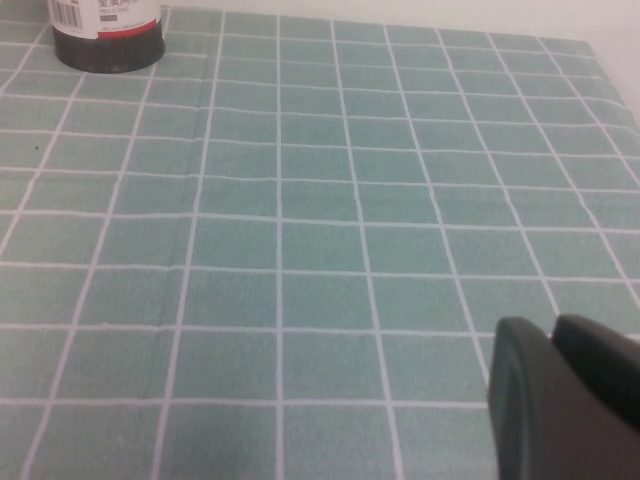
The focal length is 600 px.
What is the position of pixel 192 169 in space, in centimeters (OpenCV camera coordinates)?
(-7.5, -4.8, 37.7)

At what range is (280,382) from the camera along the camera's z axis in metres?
0.268

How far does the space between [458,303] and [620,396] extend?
0.765 feet

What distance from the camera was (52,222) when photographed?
1.081ft

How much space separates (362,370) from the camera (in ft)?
0.911

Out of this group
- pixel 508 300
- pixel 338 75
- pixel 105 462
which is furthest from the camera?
pixel 338 75

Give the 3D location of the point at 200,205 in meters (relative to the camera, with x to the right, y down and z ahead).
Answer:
(-0.065, -0.024, 0.353)

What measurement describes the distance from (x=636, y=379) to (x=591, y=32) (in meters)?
0.593

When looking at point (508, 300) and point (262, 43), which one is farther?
point (262, 43)

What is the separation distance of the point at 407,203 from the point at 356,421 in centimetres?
16.1

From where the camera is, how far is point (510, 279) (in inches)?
13.14

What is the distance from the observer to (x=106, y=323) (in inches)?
11.13

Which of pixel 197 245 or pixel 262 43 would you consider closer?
pixel 197 245

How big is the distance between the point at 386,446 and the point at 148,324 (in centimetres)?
12.2

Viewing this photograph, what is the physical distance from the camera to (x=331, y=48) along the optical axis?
0.524 m

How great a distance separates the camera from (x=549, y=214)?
15.06 inches

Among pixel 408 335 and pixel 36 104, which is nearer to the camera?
pixel 408 335

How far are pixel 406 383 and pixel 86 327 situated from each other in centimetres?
14.9

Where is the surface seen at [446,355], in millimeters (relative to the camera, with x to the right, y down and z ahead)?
(65, 52, 290)

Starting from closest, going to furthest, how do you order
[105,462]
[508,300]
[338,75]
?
[105,462] < [508,300] < [338,75]

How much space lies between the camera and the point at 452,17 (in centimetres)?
57.5

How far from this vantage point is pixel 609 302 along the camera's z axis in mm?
330

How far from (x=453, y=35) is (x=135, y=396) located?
46.0cm
